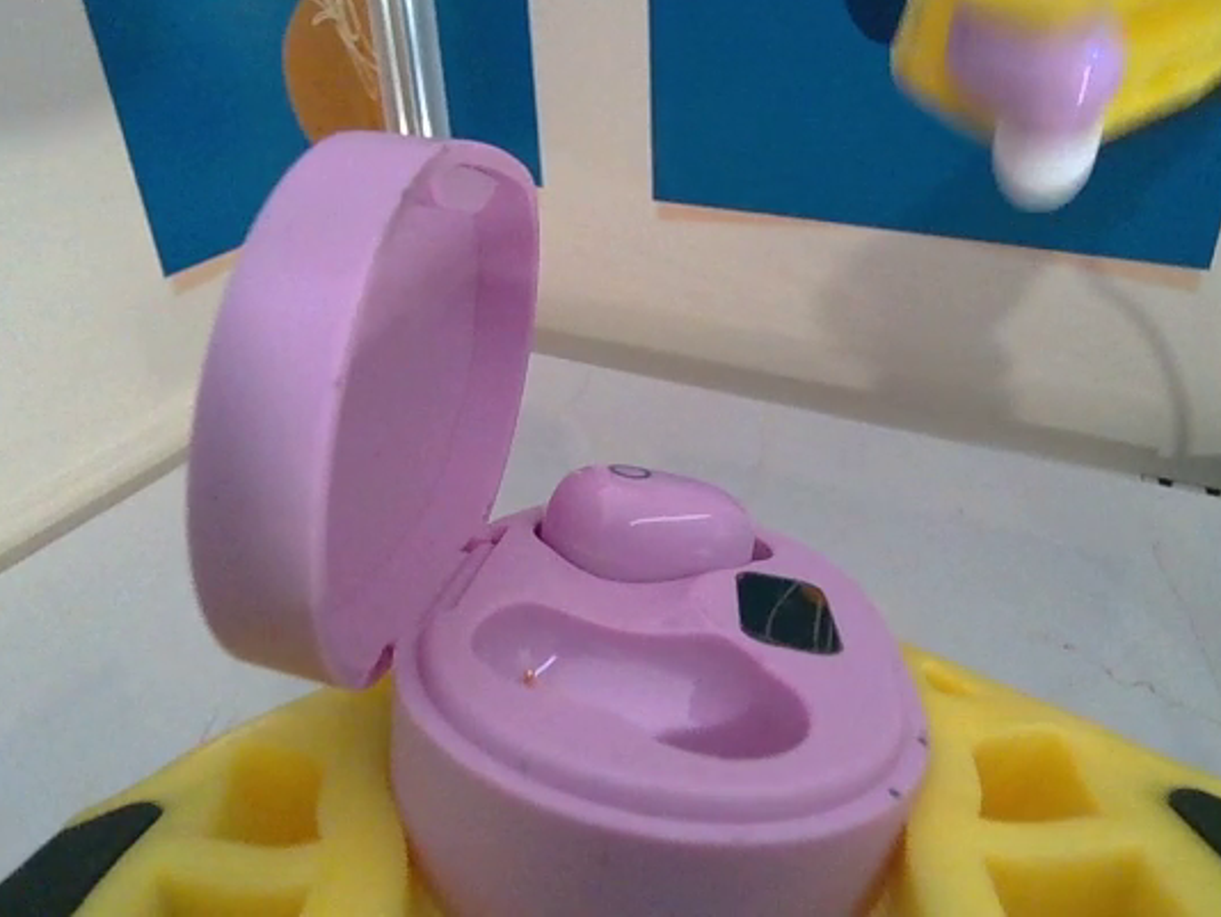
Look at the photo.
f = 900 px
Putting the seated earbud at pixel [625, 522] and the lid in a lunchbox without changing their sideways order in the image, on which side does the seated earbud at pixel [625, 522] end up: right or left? Right
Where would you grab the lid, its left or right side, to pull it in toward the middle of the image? Right
